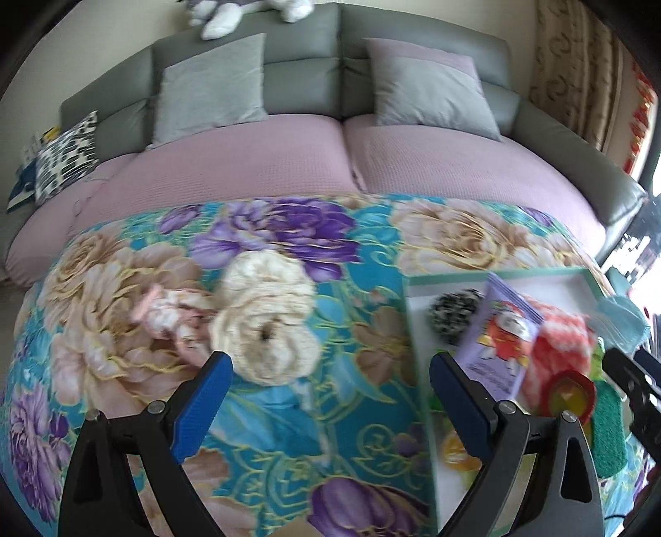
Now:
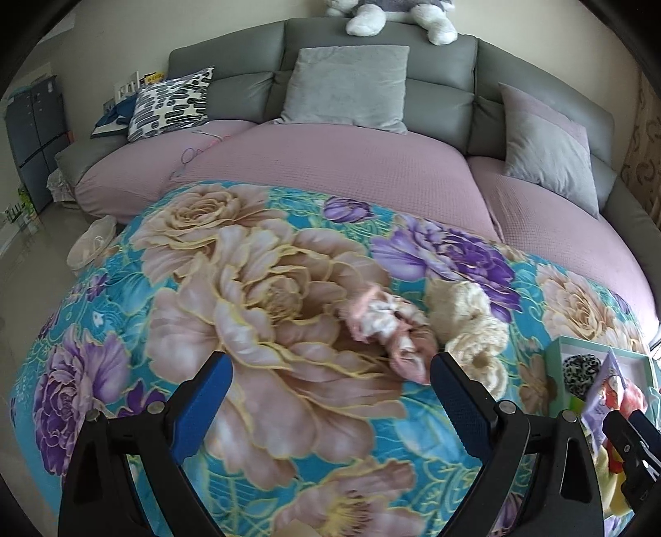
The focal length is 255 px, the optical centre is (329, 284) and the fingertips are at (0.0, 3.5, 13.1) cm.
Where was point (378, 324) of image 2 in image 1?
[160, 320]
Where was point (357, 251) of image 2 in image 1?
[178, 255]
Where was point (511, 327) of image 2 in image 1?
[339, 283]
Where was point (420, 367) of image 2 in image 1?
[202, 352]
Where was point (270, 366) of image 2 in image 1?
[113, 375]
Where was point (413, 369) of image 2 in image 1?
[196, 355]
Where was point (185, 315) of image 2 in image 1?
[68, 351]
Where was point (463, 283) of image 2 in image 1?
[242, 256]
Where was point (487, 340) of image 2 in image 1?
[260, 310]
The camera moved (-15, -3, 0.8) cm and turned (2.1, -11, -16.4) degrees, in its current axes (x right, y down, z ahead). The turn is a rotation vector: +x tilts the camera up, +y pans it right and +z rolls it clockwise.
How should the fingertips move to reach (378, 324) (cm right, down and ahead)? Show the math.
Match in image 1: (160, 320)
Lens distortion: too large to triangulate
Depth by eye ≈ 19.7 cm
Right of the camera = (x − centre x) × depth / focal length = (378 − 329) × 19.7 / 255 = 3.8 cm
Down from the camera = (y − centre y) × depth / focal length = (324 − 284) × 19.7 / 255 = 3.1 cm
From the fingertips = (right, down, depth) − fingertips = (3.8, 3.1, 19.7) − (0.0, 3.5, 13.1) = (3.8, -0.4, 6.6) cm
Between the fingers? no
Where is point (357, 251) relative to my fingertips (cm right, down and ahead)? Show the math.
Match in image 1: (178, 255)
Lens distortion: too large to triangulate
Depth by eye ≈ 29.9 cm
Right of the camera = (x − centre x) × depth / focal length = (357 − 329) × 29.9 / 255 = 3.3 cm
Down from the camera = (y − centre y) × depth / focal length = (251 − 284) × 29.9 / 255 = -3.9 cm
From the fingertips = (right, down, depth) − fingertips = (3.3, -3.9, 29.9) − (0.0, 3.5, 13.1) = (3.3, -7.4, 16.8) cm
Between the fingers? no
